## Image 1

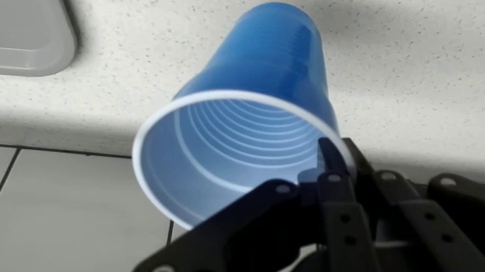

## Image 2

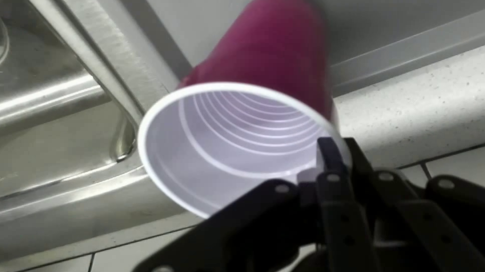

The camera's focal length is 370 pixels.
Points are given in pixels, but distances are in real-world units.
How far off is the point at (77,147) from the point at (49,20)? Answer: roughly 6.8 inches
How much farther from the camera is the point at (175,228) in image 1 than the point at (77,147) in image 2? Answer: 2.7 inches
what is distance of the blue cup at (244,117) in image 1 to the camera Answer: roughly 9.0 inches
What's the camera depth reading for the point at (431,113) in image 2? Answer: roughly 13.0 inches
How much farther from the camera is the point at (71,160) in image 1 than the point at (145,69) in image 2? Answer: 8.7 inches
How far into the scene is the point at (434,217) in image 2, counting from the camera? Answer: roughly 3.6 inches
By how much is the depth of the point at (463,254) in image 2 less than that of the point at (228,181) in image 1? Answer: 4.9 inches
